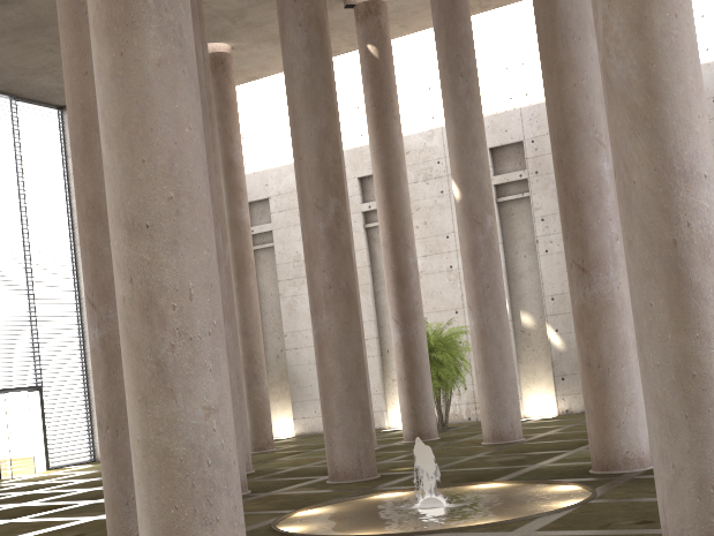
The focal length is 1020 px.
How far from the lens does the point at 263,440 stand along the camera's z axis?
2550cm

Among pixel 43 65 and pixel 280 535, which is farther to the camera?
pixel 43 65

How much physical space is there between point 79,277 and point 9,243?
2.50 m

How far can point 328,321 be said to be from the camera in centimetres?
1641

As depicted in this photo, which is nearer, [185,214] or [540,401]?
[185,214]

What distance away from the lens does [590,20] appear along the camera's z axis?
14.3 metres

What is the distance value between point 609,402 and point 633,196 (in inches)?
234

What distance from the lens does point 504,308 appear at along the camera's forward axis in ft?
67.7

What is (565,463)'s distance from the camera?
604 inches

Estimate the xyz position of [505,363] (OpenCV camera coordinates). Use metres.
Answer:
(2.97, 1.92, 20.43)

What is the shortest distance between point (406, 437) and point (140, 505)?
52.7ft

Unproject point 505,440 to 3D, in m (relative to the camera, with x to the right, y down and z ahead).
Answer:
(2.95, 3.44, 20.23)

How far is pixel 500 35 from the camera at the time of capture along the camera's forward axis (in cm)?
2792

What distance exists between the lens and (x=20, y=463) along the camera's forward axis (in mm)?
32722

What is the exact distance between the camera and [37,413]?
27.6 meters

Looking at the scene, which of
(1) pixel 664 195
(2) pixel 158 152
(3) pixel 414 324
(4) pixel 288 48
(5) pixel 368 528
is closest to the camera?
(2) pixel 158 152

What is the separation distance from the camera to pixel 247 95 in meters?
32.3

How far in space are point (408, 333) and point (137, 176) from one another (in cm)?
1608

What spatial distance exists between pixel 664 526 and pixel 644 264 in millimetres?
2129

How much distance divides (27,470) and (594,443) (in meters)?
19.7

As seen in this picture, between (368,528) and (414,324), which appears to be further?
(414,324)

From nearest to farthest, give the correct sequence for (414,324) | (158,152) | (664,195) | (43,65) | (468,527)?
(158,152), (664,195), (468,527), (414,324), (43,65)

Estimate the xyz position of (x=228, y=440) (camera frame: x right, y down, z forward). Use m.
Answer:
(-0.96, 1.30, 7.65)
